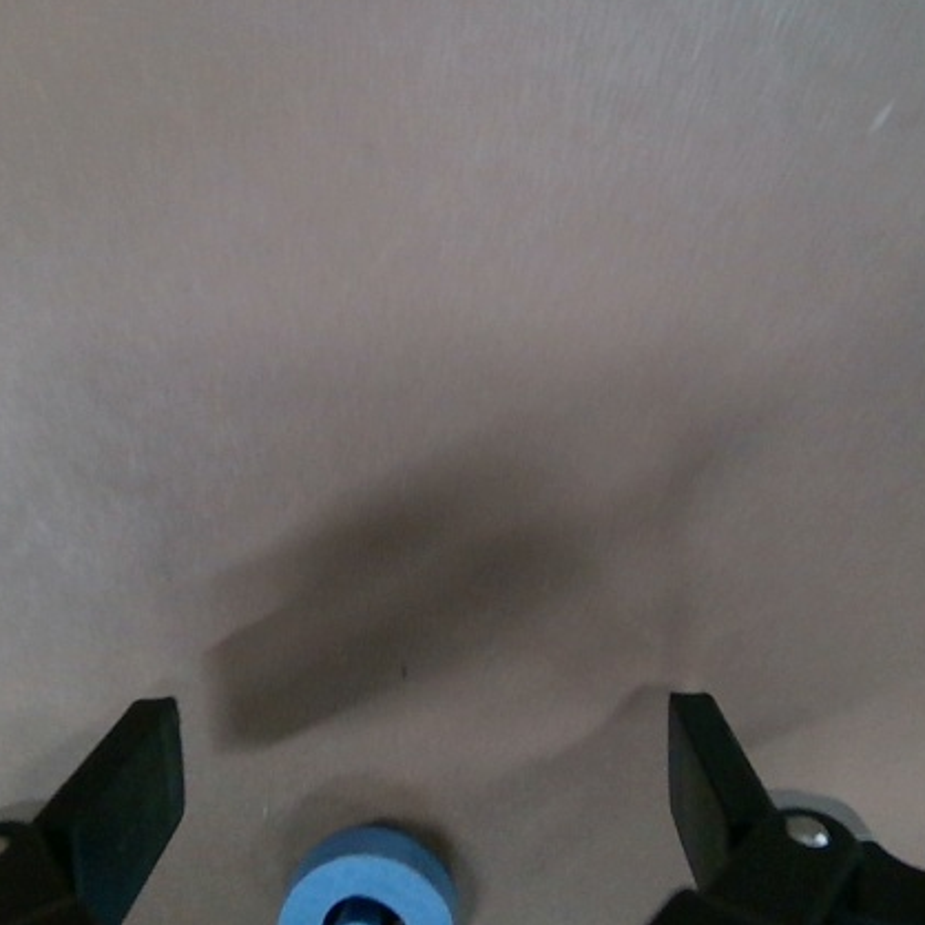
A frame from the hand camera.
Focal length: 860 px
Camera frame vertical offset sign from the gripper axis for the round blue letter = down
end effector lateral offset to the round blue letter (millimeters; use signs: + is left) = +10
